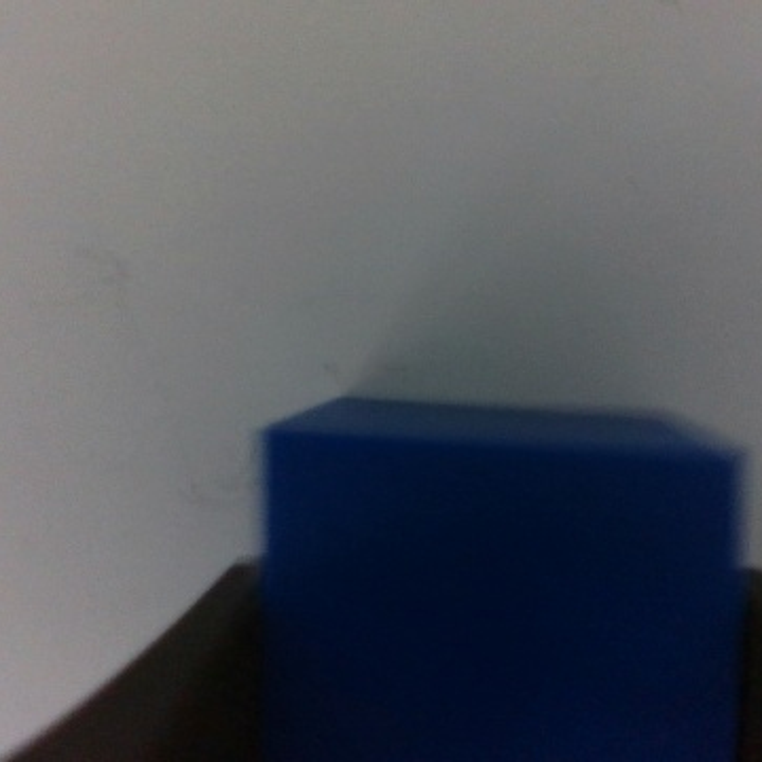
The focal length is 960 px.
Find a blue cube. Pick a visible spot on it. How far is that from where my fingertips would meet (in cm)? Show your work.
Where the fingertips would meet: pixel (492, 634), depth ≈ 11.9 cm
Blue cube: pixel (502, 581), depth ≈ 10.2 cm
Forward = object depth − fingertip depth = 10.2 − 11.9 = -1.7 cm
Right of the fingertips ≈ 0.0 cm
Down from the fingertips ≈ -1.0 cm
Total distance = √(forward² + right² + down²) = √((-1.7)² + 0.0² + (-1.0)²) = 2.0 cm
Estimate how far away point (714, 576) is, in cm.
10.2
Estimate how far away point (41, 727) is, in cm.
16.4
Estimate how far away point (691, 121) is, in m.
0.150
